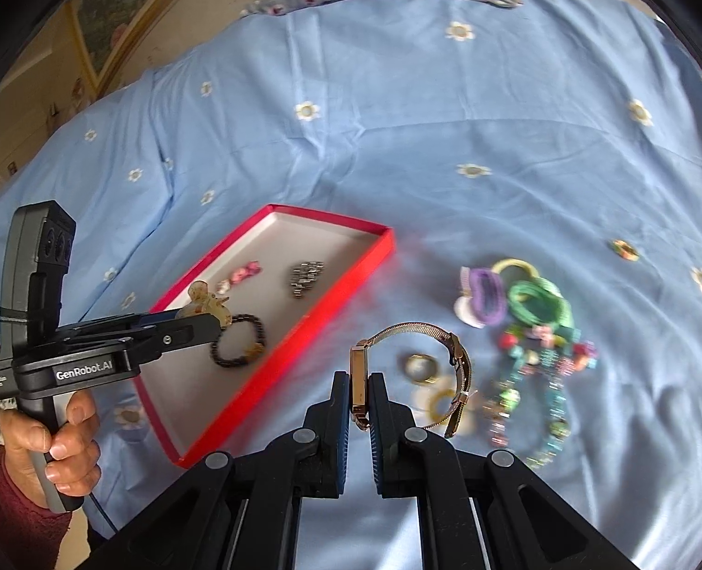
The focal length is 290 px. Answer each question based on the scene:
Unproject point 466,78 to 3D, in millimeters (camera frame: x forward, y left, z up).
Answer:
(348, -186, 345)

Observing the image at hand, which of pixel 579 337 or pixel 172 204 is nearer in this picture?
pixel 579 337

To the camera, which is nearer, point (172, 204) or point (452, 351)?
point (452, 351)

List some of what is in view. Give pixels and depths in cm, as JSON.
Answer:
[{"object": "watch", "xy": [360, 383], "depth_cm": 11.4}]

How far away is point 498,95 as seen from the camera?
0.331 m

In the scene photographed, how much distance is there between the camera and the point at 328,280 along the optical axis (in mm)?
282

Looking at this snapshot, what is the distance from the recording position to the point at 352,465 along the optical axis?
0.145 m

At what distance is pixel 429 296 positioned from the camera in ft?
0.747

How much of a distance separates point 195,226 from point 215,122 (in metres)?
0.279

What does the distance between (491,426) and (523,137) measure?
0.388 m

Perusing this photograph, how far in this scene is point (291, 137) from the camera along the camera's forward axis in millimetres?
495

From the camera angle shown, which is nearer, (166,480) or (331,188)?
(166,480)

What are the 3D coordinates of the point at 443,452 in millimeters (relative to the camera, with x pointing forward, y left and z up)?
(62, -24, -43)

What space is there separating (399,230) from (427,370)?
6.33 inches

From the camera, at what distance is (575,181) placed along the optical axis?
261 mm

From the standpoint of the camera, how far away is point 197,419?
203 millimetres

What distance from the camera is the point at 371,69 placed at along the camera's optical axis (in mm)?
408

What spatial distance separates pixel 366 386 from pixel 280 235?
30.0 cm
